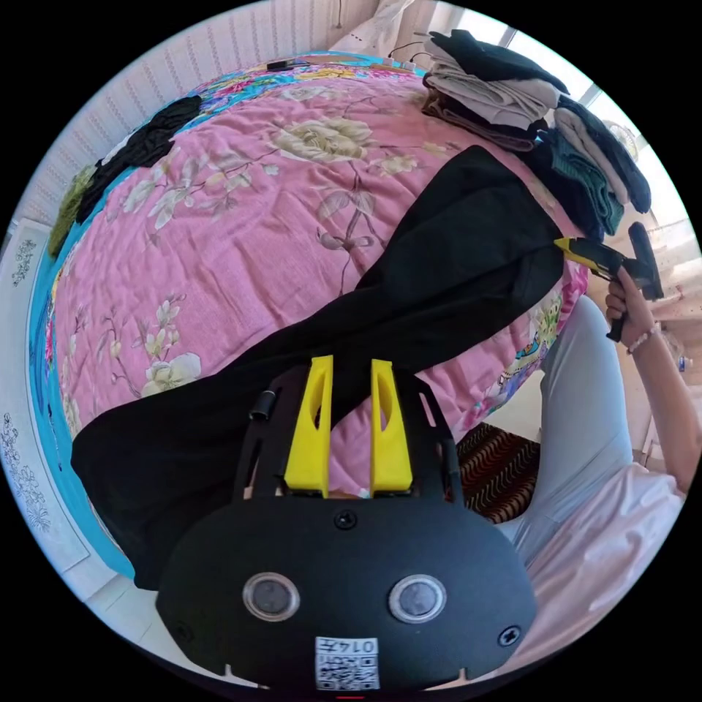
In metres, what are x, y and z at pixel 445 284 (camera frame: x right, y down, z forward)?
(0.097, -0.078, 0.196)

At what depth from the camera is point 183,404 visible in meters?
0.179

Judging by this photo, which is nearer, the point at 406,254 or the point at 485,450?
the point at 406,254

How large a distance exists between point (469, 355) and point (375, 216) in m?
0.198

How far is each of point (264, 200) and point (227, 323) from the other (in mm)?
176

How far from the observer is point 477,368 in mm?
210

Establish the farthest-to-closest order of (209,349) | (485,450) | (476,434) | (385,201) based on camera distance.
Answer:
(476,434), (485,450), (385,201), (209,349)

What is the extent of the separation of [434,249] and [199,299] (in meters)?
0.266

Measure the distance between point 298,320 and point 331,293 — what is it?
0.143ft

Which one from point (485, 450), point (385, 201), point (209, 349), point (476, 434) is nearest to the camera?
point (209, 349)

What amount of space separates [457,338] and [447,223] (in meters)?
0.137

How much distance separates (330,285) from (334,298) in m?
0.015

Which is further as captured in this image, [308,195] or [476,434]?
[476,434]

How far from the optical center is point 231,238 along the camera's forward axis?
0.203m

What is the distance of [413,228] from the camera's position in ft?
0.657

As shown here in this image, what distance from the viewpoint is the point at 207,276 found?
192 millimetres

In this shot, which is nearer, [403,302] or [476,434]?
[403,302]

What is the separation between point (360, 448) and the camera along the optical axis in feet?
0.648

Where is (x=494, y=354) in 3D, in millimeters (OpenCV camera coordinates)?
(172, -5, 217)

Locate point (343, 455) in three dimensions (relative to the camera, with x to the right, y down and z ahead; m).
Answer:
(-0.011, 0.099, 0.195)

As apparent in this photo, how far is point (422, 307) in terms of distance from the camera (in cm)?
20.0

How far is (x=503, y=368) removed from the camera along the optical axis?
225 millimetres

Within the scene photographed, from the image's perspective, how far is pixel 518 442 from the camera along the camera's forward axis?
39.0 cm
